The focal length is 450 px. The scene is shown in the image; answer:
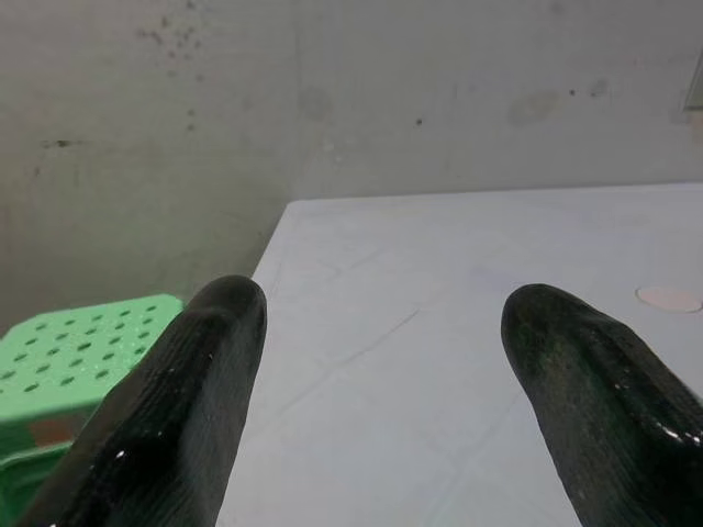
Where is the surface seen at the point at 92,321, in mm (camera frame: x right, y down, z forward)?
(-400, 87, 678)

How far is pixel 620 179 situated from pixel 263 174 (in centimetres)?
66.2

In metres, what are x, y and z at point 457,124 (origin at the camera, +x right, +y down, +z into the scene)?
(0.187, -0.253, 0.796)

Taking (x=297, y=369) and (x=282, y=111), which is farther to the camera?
(x=282, y=111)

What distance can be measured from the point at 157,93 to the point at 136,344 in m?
0.418

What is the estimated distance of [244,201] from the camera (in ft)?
2.621

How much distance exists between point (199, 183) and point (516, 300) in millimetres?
771

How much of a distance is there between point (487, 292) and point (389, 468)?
0.220 meters

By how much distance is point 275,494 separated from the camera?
0.211 metres

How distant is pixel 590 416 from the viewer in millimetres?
70

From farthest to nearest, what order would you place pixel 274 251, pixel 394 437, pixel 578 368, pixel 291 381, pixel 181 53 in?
pixel 181 53, pixel 274 251, pixel 291 381, pixel 394 437, pixel 578 368

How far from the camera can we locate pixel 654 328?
0.330m

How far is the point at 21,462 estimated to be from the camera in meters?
0.505

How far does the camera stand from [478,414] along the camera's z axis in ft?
0.833

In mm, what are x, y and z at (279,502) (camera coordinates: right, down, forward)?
(-35, 111, 207)

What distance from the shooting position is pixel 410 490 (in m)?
0.209

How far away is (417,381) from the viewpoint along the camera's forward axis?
286 mm

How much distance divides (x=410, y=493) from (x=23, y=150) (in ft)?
2.884

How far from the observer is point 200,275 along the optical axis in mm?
836

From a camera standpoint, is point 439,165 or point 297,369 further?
point 439,165

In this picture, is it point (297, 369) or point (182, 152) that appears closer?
point (297, 369)

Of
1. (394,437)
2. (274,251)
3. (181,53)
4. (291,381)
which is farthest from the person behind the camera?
(181,53)

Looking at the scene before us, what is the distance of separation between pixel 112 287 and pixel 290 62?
52.8cm
